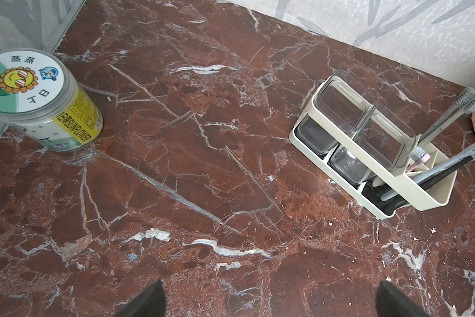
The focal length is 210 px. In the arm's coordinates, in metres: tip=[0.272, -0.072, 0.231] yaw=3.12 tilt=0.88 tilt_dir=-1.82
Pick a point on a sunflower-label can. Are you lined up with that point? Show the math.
Sunflower-label can: pixel (31, 96)
Spot straight below the gripper: (226, 272)
Offset right in the image: about -0.223 m
Offset up in the image: about 0.163 m
Image right, in the arm's axes = (cos(yaw), sin(yaw)) = (cos(3.12), sin(3.12)) = (-1.000, 0.022)
Image up, in the arm's axes = (-sin(yaw), cos(yaw)) = (-0.022, -1.000)
Move = offset right * image right + offset up * image up = -0.223 * (-1.000, 0.022) + 0.163 * (-0.022, -1.000) = (0.219, -0.168) m
Goal = tip + move = (0.272, -0.072) + (0.219, -0.168) = (0.491, -0.240) m
Length of the move = sqrt(0.219^2 + (-0.168)^2) = 0.276 m
Lined up (within 0.02 m)? 0.276 >= 0.02, so no
